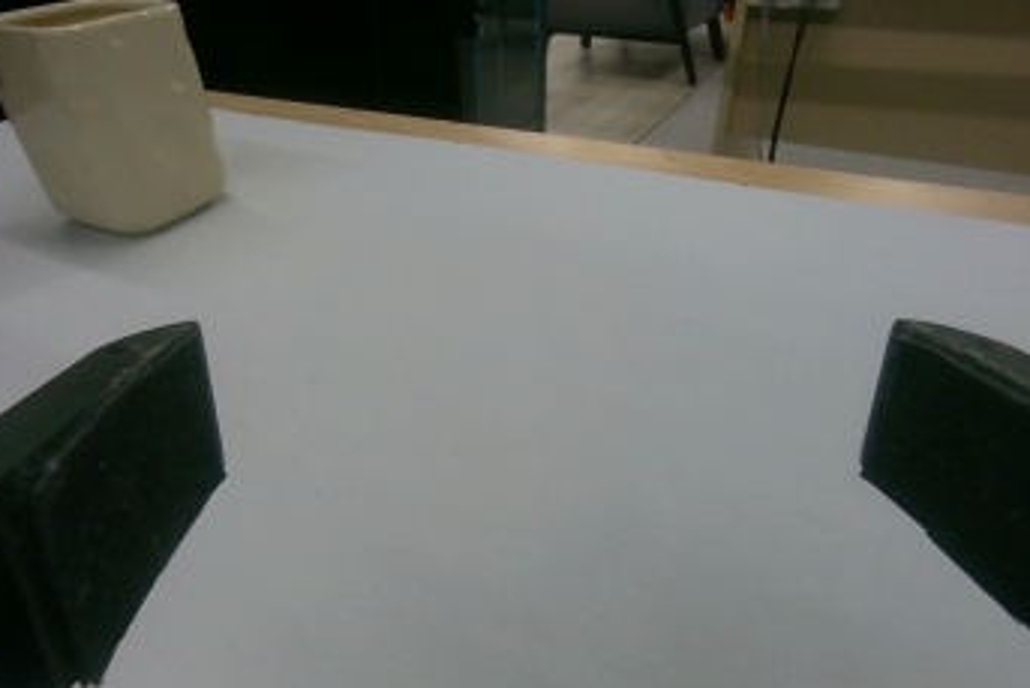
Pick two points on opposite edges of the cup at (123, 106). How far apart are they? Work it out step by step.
Physical size ≈ 9.9 cm
Opposite edges: (18, 140), (198, 83)
Size in pixels = √((198 − 18)² + (140 − 83)²) = 189 px
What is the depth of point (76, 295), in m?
0.32
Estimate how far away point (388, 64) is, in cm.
145.9
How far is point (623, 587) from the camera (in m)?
0.18
